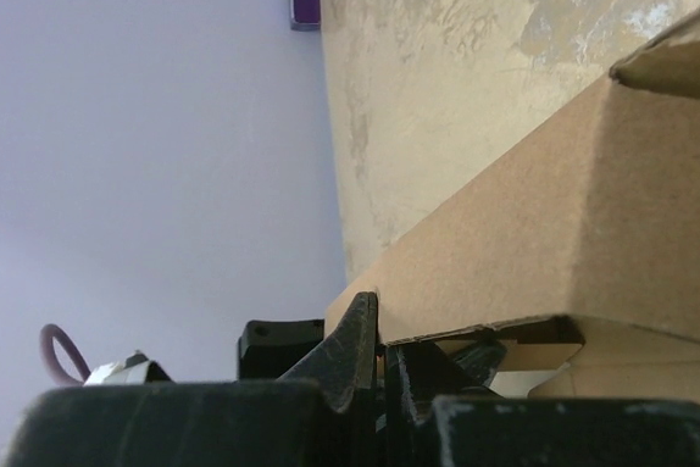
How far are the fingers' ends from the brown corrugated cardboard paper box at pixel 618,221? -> about 101 millimetres
